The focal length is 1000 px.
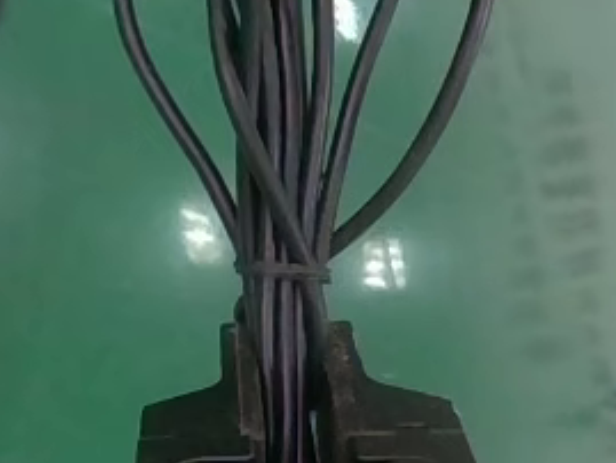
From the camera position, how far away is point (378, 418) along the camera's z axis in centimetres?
12.8

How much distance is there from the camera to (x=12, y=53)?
0.79 meters

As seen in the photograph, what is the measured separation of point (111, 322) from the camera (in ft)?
2.66

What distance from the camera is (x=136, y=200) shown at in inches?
34.42

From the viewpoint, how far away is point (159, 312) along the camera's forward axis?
86.4 cm

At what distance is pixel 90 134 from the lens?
2.769 ft

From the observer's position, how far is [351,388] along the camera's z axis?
0.13m

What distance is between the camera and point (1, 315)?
708 millimetres

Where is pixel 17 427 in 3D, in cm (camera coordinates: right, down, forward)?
(-21.0, 14.1, 69.6)

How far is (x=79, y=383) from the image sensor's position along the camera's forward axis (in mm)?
761
